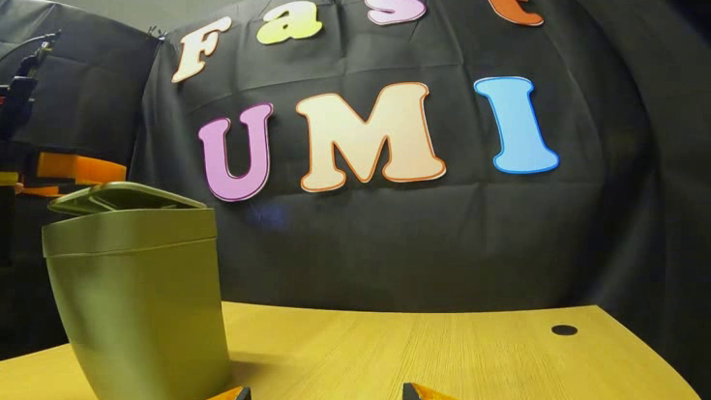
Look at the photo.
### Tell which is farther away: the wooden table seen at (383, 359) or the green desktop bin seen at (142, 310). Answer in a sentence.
Measured from the camera, the farther of the wooden table seen at (383, 359) and the green desktop bin seen at (142, 310) is the wooden table.

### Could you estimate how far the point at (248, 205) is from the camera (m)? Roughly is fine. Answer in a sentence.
In this image, the depth of the point at (248, 205) is roughly 0.84m.

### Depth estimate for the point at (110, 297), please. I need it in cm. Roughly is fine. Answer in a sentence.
The distance between the lens and the point at (110, 297) is 21cm.

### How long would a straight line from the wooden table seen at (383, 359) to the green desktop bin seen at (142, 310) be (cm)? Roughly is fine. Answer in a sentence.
The wooden table seen at (383, 359) and the green desktop bin seen at (142, 310) are 36cm apart.

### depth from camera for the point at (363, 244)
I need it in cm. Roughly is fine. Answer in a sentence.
The z-distance from the camera to the point at (363, 244) is 73cm.

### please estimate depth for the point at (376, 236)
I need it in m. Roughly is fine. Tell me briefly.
Measured from the camera, the point at (376, 236) is 0.73m away.

